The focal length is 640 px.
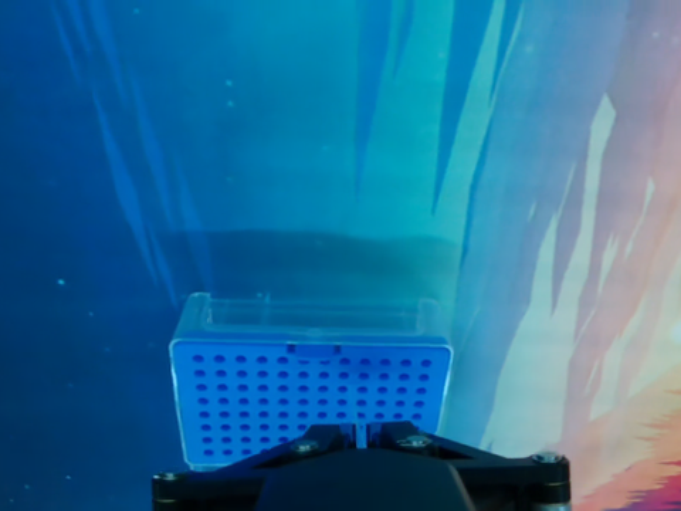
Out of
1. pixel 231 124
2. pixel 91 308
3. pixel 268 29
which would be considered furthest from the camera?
pixel 91 308

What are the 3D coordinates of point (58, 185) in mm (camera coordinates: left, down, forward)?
(116, -29, 271)

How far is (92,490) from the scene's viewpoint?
383 mm

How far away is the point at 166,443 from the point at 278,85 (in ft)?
0.711

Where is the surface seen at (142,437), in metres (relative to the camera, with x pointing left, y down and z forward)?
(0.109, 0.101, 0.358)

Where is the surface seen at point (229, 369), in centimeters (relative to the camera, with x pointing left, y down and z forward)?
(4.9, 5.0, 28.4)

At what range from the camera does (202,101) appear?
250mm

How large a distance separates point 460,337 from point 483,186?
85 millimetres

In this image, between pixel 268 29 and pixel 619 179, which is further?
pixel 619 179

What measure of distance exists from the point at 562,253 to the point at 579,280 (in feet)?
0.062

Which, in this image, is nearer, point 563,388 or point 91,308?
point 91,308

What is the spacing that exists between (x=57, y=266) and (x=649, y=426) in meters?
0.321

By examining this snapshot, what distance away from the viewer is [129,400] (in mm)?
342

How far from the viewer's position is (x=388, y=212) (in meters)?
0.278

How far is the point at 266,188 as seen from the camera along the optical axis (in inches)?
10.70

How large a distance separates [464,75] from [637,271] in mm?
131

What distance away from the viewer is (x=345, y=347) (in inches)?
10.94

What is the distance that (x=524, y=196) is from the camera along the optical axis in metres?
0.275

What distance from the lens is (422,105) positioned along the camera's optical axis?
0.252 m

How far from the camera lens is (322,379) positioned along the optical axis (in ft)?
0.947

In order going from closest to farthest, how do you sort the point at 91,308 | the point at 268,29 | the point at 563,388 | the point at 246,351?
1. the point at 268,29
2. the point at 246,351
3. the point at 91,308
4. the point at 563,388

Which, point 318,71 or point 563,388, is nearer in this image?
point 318,71

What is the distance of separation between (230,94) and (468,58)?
0.300 ft
